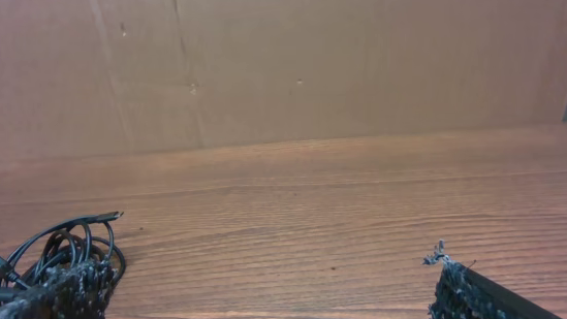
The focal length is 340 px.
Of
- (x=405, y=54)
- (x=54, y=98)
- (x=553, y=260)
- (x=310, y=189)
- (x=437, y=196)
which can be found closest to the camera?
(x=553, y=260)

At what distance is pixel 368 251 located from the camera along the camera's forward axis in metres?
0.355

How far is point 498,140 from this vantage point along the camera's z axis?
0.556 metres

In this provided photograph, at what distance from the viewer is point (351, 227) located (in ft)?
1.287

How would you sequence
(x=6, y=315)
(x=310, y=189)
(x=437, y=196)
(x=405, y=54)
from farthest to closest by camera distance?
(x=405, y=54) > (x=310, y=189) > (x=437, y=196) > (x=6, y=315)

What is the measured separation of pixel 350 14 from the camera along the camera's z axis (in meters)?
0.540

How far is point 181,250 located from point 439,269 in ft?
0.896

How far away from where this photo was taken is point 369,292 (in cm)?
30.8

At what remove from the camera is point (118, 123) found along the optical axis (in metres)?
0.628

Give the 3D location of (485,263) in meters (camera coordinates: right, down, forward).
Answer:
(0.196, 0.101, 0.327)

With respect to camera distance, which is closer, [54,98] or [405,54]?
[405,54]

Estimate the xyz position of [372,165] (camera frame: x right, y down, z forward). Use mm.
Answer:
(137, 9, 521)

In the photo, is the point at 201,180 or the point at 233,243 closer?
the point at 233,243

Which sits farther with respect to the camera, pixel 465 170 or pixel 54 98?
pixel 54 98

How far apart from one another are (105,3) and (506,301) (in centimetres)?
64.4

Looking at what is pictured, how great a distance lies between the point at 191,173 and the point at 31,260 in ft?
0.784

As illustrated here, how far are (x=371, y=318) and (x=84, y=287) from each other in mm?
259

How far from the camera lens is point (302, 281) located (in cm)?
32.7

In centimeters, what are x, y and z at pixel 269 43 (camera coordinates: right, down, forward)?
(-2.5, -19.5, 56.2)

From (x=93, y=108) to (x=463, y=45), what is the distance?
665mm

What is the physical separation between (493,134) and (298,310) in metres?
0.483

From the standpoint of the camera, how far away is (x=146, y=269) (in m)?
0.358

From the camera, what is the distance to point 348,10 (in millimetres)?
538
